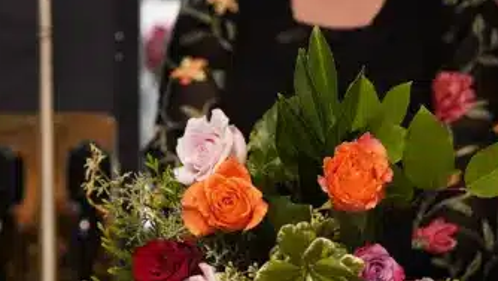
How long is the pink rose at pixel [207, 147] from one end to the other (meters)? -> 0.060
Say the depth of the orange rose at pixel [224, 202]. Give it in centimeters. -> 140.1
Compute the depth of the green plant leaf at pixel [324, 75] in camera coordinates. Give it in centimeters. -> 145.0
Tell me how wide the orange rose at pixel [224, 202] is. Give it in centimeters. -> 6.0
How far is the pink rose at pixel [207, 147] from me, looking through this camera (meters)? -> 1.436
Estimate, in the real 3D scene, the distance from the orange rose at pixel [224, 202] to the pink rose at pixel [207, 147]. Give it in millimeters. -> 57
